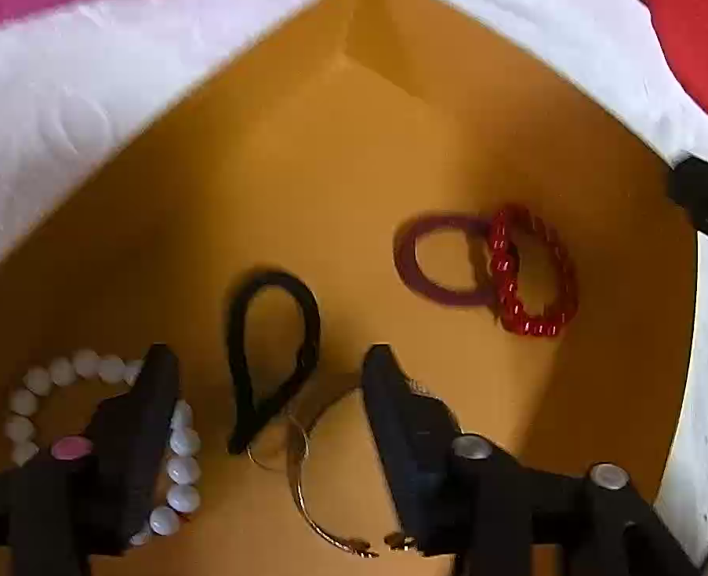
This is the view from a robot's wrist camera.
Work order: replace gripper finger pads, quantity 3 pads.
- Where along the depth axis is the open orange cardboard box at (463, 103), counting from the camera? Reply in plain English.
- In camera coordinates, the open orange cardboard box at (463, 103) has a depth of 229 mm.
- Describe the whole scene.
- An open orange container holds several bands and bracelets, including a white beaded one, a red beaded one, a black loop, a dark red band and a thin open metal bangle. Dark gripper fingers reach in from the bottom of the view. The container rests on a white surface, with bits of pink and red at the top corners.
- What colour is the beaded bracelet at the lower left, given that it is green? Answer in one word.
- White
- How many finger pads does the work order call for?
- The work order calls for 3 pads.
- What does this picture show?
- It shows a robot's gripper over an orange container with bracelets and bands lying inside.
